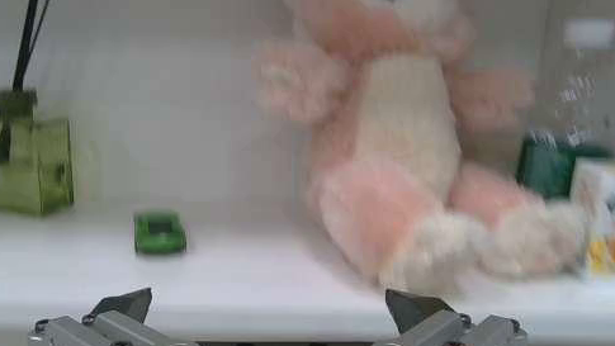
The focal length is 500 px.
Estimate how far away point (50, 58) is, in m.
0.504
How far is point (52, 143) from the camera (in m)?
0.463
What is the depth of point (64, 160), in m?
0.479
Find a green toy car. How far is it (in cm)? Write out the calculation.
Position in the image: (159, 231)
Edge pixels: (133, 233), (184, 233)
Size in pixels = 184 − 133 = 51 px
True size ≈ 3.9 cm
Depth = focal length × true size / size in pixels = 500 × 3.9 / 51 = 38.2 cm
